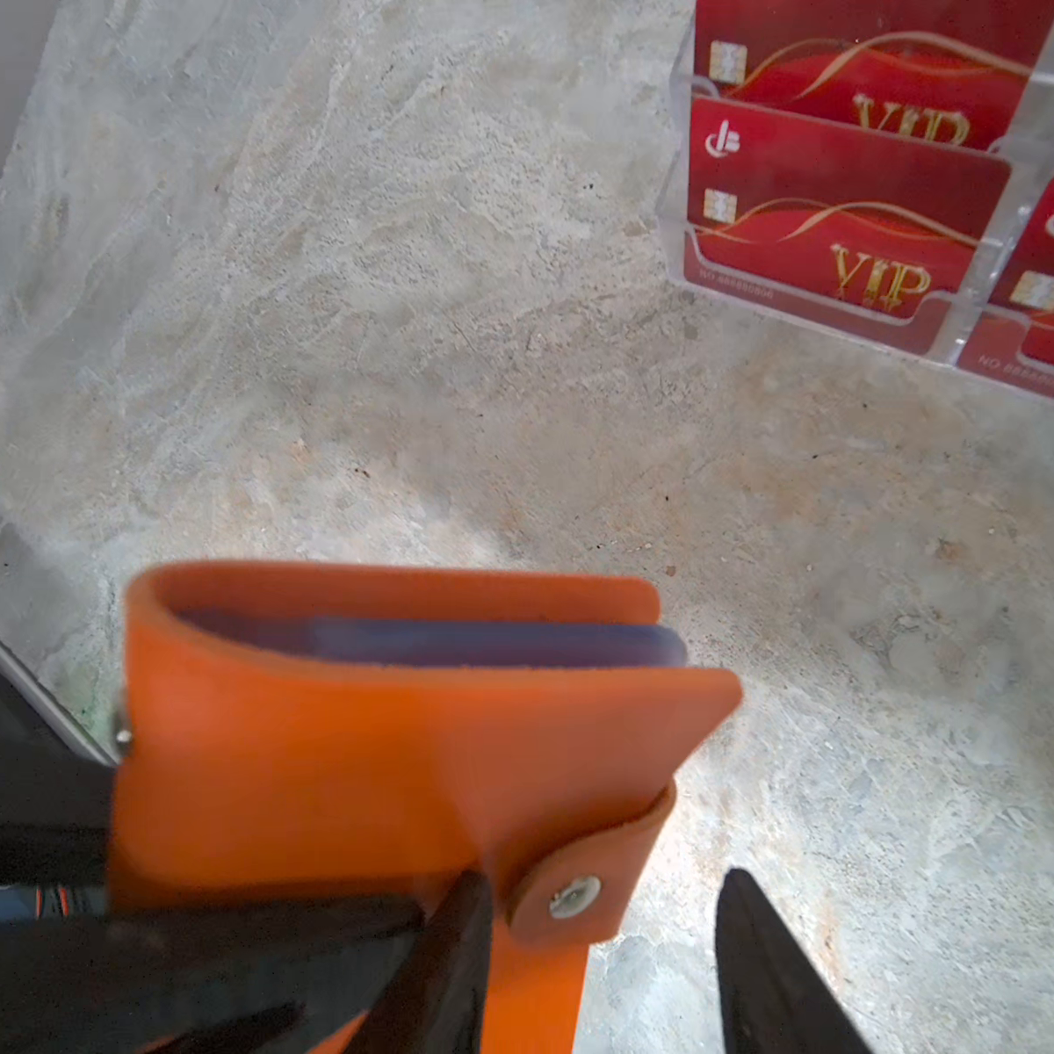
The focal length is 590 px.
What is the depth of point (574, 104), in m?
0.239
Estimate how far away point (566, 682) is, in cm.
7.0
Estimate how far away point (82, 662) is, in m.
0.324
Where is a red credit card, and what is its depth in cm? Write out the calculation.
Position in the image: (907, 68)
Endpoints: (697, 74), (1028, 74)
Size in pixels = 1028 - 697 = 331 px
True size ≈ 8.3 cm
Distance from the camera = focal length * true size / size in pixels = 590 * 8.3 / 331 = 14.8 cm
